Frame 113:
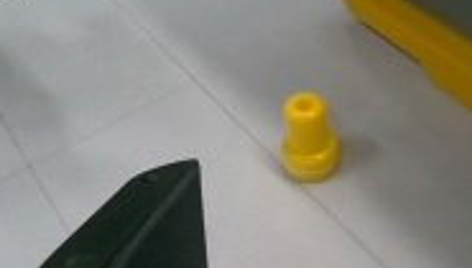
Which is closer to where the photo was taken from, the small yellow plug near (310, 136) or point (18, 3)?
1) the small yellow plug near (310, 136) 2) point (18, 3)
1
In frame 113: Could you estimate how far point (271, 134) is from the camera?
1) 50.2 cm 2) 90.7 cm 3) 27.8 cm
3
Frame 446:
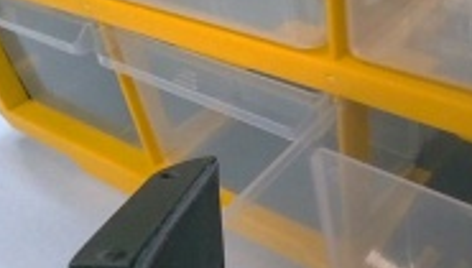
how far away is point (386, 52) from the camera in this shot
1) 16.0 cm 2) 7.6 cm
1
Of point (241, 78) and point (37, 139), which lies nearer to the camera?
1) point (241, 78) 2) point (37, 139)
1
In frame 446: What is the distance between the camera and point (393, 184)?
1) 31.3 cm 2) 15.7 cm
2
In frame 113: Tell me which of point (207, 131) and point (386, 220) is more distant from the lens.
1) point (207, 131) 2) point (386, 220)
1
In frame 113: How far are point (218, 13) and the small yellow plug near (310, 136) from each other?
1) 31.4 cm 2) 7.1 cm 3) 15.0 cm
3
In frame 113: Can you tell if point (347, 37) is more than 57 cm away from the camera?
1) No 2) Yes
1
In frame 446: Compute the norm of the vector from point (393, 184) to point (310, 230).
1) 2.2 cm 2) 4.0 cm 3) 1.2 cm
2
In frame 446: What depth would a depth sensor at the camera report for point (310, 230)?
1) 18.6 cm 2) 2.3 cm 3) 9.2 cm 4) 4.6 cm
1
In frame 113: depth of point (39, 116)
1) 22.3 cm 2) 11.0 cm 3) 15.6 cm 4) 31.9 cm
4
